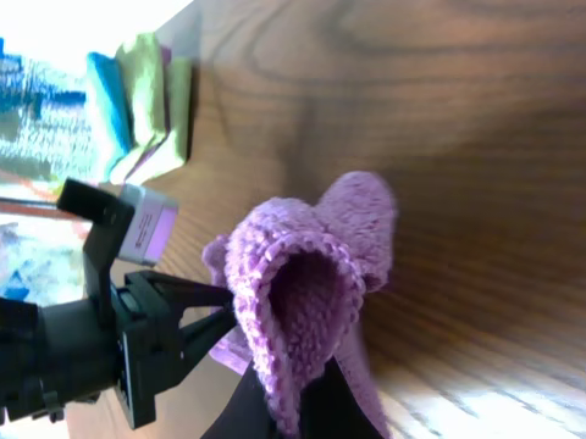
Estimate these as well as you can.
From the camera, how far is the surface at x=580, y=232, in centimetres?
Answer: 13.9 centimetres
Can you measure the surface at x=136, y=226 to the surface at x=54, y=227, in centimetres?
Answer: 98.6 centimetres
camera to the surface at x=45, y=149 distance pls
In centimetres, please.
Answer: 99.3 centimetres
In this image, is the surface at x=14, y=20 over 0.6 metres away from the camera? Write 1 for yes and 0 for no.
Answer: 1
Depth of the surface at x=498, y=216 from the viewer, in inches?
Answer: 6.4 inches
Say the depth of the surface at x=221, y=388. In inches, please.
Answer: 12.8 inches
